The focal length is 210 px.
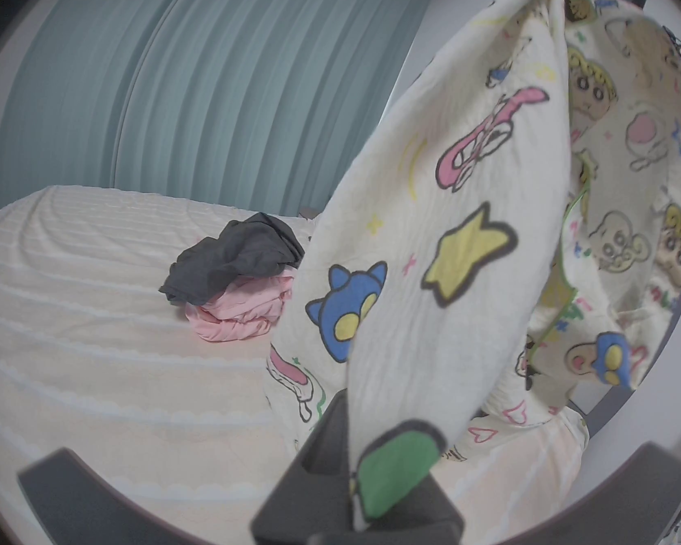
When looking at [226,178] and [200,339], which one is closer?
[200,339]

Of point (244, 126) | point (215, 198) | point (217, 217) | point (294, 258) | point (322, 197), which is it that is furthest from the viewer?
point (322, 197)

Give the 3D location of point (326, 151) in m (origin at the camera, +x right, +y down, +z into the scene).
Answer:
(-0.109, -0.884, 1.437)

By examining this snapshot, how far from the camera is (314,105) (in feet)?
4.00

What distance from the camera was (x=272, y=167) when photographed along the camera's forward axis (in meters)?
1.31

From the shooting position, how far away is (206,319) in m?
0.28

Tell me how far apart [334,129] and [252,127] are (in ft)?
1.88

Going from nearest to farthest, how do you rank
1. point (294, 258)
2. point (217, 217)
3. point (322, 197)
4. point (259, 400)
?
point (259, 400), point (294, 258), point (217, 217), point (322, 197)

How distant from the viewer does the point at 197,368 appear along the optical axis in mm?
221

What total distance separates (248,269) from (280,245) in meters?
0.13

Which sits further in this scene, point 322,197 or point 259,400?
point 322,197

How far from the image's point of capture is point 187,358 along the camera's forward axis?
0.750ft

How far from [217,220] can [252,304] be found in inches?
24.50

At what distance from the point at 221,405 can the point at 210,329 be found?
11.8cm

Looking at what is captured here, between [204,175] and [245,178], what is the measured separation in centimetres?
26.9

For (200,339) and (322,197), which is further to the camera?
(322,197)

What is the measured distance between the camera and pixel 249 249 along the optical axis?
0.36 metres

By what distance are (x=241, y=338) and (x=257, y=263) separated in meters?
0.12

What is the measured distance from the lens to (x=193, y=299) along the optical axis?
0.26 m

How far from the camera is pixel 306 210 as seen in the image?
1559mm

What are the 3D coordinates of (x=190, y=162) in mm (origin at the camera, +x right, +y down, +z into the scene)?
(-939, -686, 1080)

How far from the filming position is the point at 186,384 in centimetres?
19.7

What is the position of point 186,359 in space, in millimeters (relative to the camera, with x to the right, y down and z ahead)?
(-201, 109, 227)
